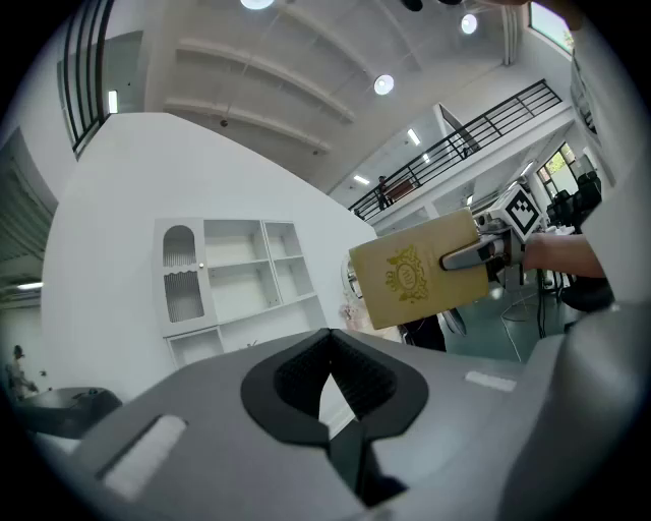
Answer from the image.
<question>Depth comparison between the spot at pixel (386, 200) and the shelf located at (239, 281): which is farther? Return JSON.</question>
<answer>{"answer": "spot at pixel (386, 200)"}</answer>
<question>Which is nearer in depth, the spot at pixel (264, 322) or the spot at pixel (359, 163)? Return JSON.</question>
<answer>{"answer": "spot at pixel (264, 322)"}</answer>
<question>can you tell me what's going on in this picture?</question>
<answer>a fisheye view from a gripper shows its black jaws in front, a white cabinet against a white wall, and a yellowish rectangular item with a gold emblem held up by another gripper in a big, high-ceilinged room.</answer>
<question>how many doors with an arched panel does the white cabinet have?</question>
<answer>the white cabinet has one door with an arched panel.</answer>
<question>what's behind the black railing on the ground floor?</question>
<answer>the black railing on the right is actually along an upper level, not the ground floor.</answer>
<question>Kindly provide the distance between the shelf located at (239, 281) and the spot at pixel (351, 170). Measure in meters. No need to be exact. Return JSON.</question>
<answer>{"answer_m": 5.3}</answer>
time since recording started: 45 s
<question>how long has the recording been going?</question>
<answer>45 seconds</answer>
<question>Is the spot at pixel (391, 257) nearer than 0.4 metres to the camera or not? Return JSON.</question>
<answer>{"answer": true}</answer>
